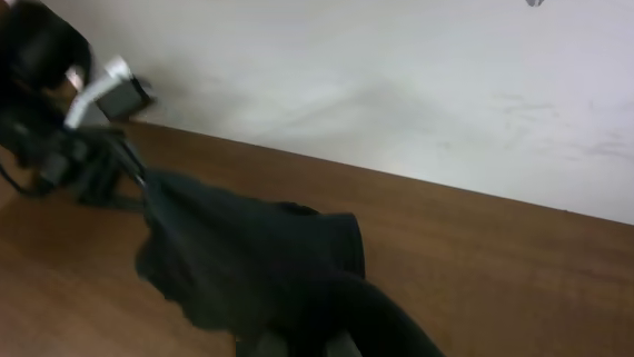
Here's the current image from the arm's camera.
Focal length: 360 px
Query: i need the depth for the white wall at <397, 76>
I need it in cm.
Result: 53.0 cm
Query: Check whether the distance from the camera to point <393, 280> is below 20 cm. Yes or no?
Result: no
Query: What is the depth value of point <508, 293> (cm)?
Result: 51.5 cm
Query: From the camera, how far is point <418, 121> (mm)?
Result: 577 mm
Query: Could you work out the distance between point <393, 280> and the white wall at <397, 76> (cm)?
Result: 30.7 cm
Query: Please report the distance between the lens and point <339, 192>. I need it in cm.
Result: 69.2 cm
